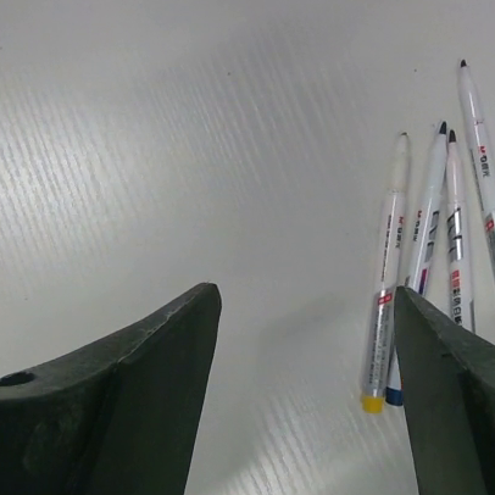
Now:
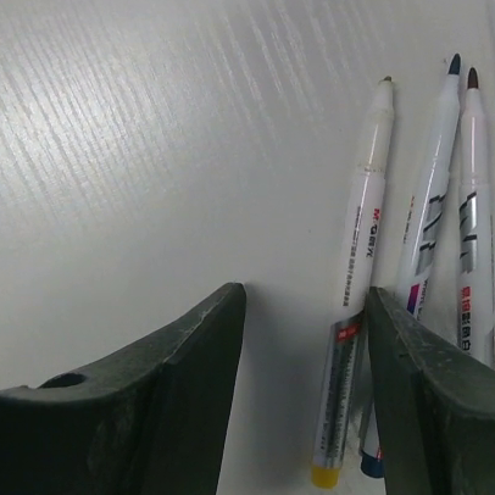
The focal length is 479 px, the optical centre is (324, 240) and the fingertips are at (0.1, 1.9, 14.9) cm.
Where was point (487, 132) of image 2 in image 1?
[462, 170]
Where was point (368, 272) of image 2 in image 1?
[396, 259]
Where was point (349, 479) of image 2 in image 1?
[387, 407]
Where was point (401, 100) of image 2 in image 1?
[412, 147]
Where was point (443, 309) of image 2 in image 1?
[441, 285]
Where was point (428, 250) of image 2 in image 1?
[432, 246]
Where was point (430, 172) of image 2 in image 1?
[430, 195]
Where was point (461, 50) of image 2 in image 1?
[446, 119]
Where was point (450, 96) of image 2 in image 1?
[440, 148]
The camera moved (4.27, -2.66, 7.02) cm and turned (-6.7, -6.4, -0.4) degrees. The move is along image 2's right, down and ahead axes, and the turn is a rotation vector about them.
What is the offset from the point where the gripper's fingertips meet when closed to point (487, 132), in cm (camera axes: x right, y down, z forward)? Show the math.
In image 1: (462, 170)
Lens distortion: small
Corrected for the turn = (462, 170) rotated by (6.7, 6.4, 0.4) degrees = (527, 109)
Parallax in x = 527 - 487 = 40 px
Pixels from centre = 527 - 324 = 203 px
Depth = (focal length * move right - pixels from centre * move ahead) / parallax = (479 * 4.27 - 203 * 7.02) / 40 = (2045.33 - 1425.06) / 40 = 620.27 / 40 = 15.5 cm
Right of the camera = (x - centre x) * depth / focal length = (487 - 324) * 15.5 / 479 = 5.3 cm
Down from the camera = (y - centre y) * depth / focal length = (132 - 240) * 15.5 / 479 = -3.5 cm
From the fingertips = (right, down, depth) - fingertips = (5.3, -3.5, 15.5) - (0.1, 1.9, 14.9) = (5.2, -5.4, 0.6) cm
Between the fingers? no
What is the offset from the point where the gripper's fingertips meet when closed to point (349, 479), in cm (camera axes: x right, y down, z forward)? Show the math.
In image 1: (387, 407)
Lens distortion: small
Corrected for the turn = (387, 407) rotated by (6.7, 6.4, 0.4) degrees = (438, 350)
Parallax in y = 350 - 479 = -129 px
Pixels from centre = 350 - 240 = 110 px
Depth = (focal length * move down - pixels from centre * move ahead) / parallax = (479 * (-2.66) - 110 * 7.02) / (-129) = (-1274.14 - 772.2) / (-129) = -2046.34 / (-129) = 15.9 cm
Right of the camera = (x - centre x) * depth / focal length = (349 - 324) * 15.9 / 479 = 0.8 cm
Down from the camera = (y - centre y) * depth / focal length = (479 - 240) * 15.9 / 479 = 7.9 cm
From the fingertips = (right, down, depth) - fingertips = (0.8, 7.9, 15.9) - (0.1, 1.9, 14.9) = (0.7, 6.0, 1.0) cm
Between the fingers? no
